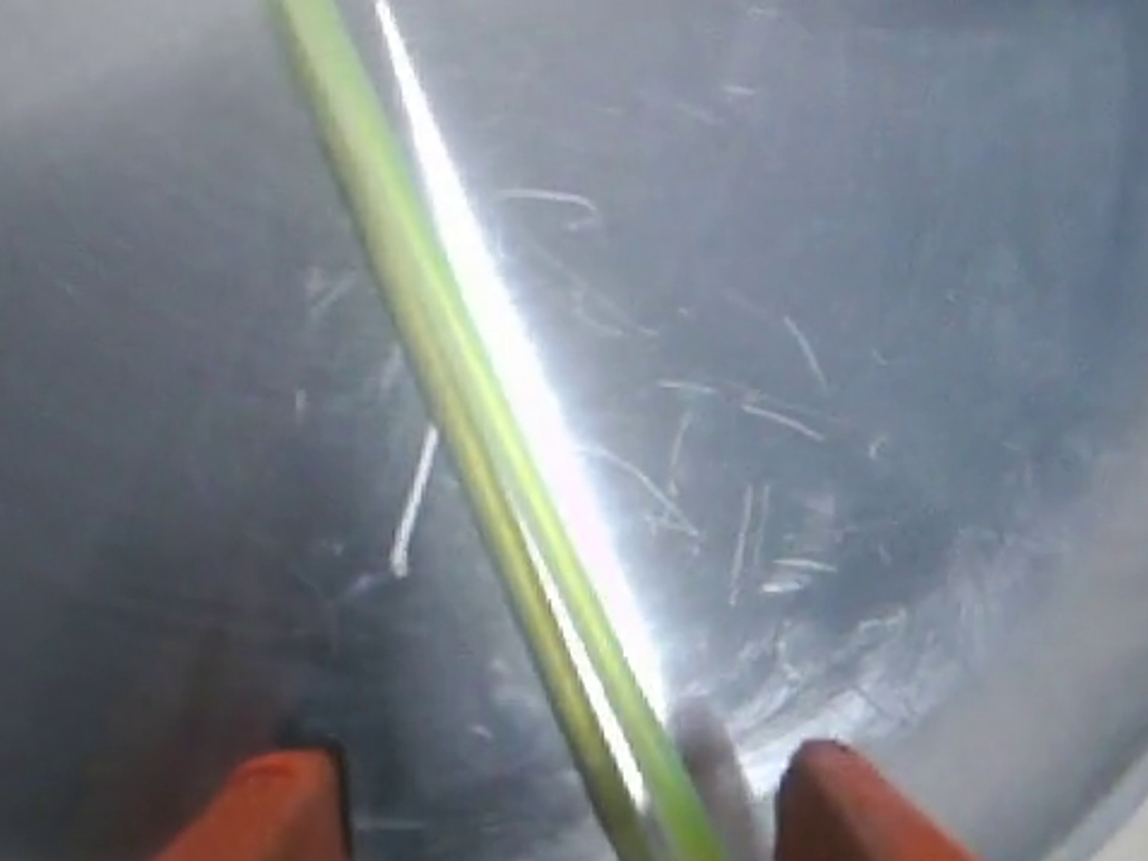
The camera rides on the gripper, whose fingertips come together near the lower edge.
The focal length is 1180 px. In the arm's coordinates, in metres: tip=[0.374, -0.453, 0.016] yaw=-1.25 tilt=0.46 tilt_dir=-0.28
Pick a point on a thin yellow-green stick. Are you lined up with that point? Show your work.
Thin yellow-green stick: at (477, 465)
Spot straight below the gripper: (543, 794)
Error right in the image ~ -0.008 m
Error up in the image ~ 0.036 m
Image right, in the arm's axes = (cos(yaw), sin(yaw)) = (cos(-1.25), sin(-1.25)) = (0.315, -0.949)
Image up, in the arm's axes = (-sin(yaw), cos(yaw)) = (0.949, 0.315)
Move = error right * image right + error up * image up = -0.008 * (0.315, -0.949) + 0.036 * (0.949, 0.315) = (0.032, 0.019) m
Target = tip + move = (0.374, -0.453) + (0.032, 0.019) = (0.406, -0.434) m
Distance to move = sqrt(0.032**2 + 0.019**2) = 0.037 m
Lined up (within 0.02 m)? 0.037 >= 0.02, so no
